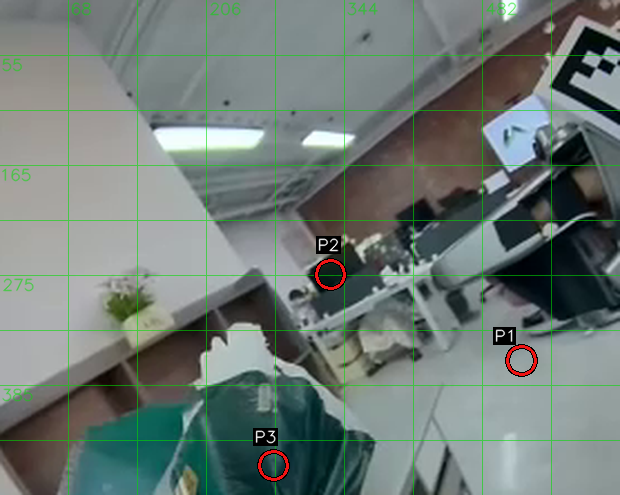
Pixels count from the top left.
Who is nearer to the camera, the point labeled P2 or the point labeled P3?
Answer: Between the point labeled P2 and the point labeled P3, the lens is nearest to the point labeled P3.
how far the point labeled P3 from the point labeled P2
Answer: The direct distance between the point labeled P3 and the point labeled P2 works out to 3.22 metres.
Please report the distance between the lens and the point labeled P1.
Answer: The camera depth at the point labeled P1 is 2.09 metres.
